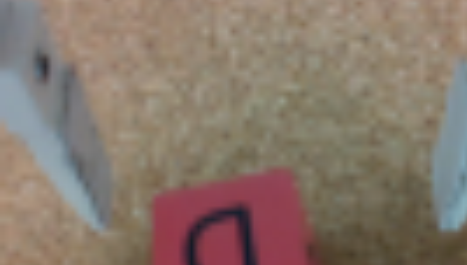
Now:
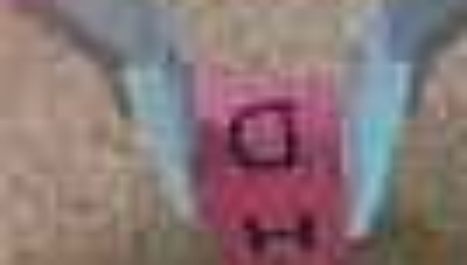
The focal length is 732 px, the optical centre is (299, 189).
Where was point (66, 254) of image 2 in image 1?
out of view
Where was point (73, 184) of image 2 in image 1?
[67, 261]
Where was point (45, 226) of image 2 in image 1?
out of view
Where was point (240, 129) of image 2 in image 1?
moved
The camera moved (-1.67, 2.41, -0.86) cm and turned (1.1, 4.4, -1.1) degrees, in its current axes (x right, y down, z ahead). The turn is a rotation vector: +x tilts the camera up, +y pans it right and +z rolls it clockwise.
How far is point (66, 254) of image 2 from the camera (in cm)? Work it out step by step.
Same point in image 1: out of view, so can't triangulate
Depth by eye ~ 19.9 cm
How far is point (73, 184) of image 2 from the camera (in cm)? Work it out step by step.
Same point in image 1: (67, 261)
Lens distortion: small
With the camera's turn undone = (67, 261) rotated by (-1.1, -4.4, 1.1) degrees = (1, 272)
Parallax in y = 272 - 184 = 88 px
Pixels from centre = 272 - 189 = 83 px
Depth = (focal length * move down - pixels from centre * move ahead) / parallax = (732 * 2.41 - 83 * (-0.86)) / 88 = (1764.12 - (-71.38)) / 88 = 1835.5 / 88 = 20.9 cm
